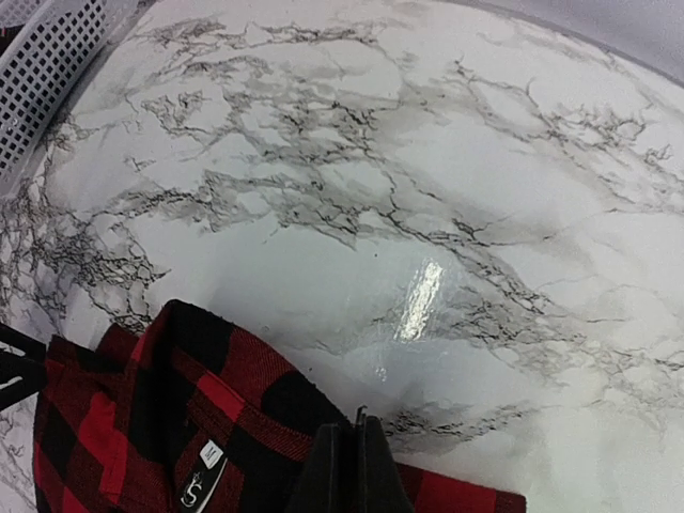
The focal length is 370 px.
After a quarter turn to the left, which edge would the flannel at <129, 412> be closer to, the bottom or top?
1) bottom
2) top
1
After a vertical cut through the gripper's center, which piece, right or left, should I keep to hold on to the flannel at <129, 412>?
1) left
2) right
1
